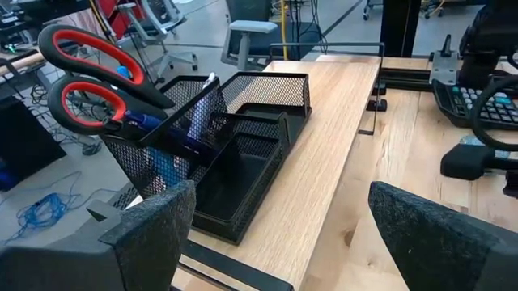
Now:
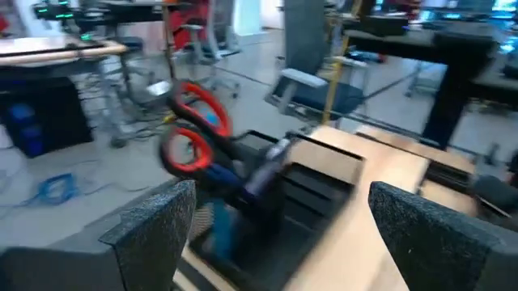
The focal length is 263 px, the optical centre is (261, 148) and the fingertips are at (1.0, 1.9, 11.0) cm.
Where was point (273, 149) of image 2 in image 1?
[203, 86]
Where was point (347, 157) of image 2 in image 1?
[293, 79]
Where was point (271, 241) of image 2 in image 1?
[233, 181]
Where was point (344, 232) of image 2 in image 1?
[304, 152]
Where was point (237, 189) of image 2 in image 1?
[163, 132]
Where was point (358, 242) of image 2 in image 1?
[319, 157]
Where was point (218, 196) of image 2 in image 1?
[146, 145]
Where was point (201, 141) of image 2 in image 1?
[108, 92]
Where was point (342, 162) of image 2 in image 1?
[289, 86]
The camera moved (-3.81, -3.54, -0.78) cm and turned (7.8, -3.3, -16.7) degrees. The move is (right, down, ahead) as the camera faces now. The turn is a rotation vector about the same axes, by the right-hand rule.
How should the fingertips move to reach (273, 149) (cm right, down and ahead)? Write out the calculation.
Match in image 1: (203, 86)
Lens distortion: small
With the camera's turn undone = (203, 86) rotated by (-7.8, 3.3, 16.7) degrees = (234, 111)
Parallax in x = 234 - 273 = -39 px
Pixels from centre = 234 - 261 = -27 px
Depth = (focal length * move right - pixels from centre * move ahead) / parallax = (263 * (-3.81) - (-27) * (-0.78)) / (-39) = (-1002.03 - 21.06) / (-39) = -1023.09 / (-39) = 26.2 cm
Right of the camera = (x - centre x) * depth / focal length = (273 - 261) * 26.2 / 263 = 1.2 cm
Down from the camera = (y - centre y) * depth / focal length = (149 - 148) * 26.2 / 263 = 0.1 cm
From the fingertips = (right, down, depth) - fingertips = (1.2, 0.1, 26.2) - (1.0, 1.9, 11.0) = (0.2, -1.8, 15.2) cm
Is that point where the fingertips would close? no
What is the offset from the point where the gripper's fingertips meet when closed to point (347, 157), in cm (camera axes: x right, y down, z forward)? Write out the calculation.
Match in image 1: (293, 79)
Lens distortion: small
With the camera's turn undone = (293, 79) rotated by (-7.8, 3.3, 16.7) degrees = (321, 129)
Parallax in y = 129 - 157 = -28 px
Pixels from centre = 129 - 148 = -19 px
Depth = (focal length * move down - pixels from centre * move ahead) / parallax = (263 * (-3.54) - (-19) * (-0.78)) / (-28) = (-931.02 - 14.82) / (-28) = -945.84 / (-28) = 33.8 cm
Right of the camera ≈ 11.2 cm
Down from the camera ≈ 1.2 cm
From the fingertips = (right, down, depth) - fingertips = (11.2, 1.2, 33.8) - (1.0, 1.9, 11.0) = (10.2, -0.7, 22.8) cm
Is that point where the fingertips would close? no
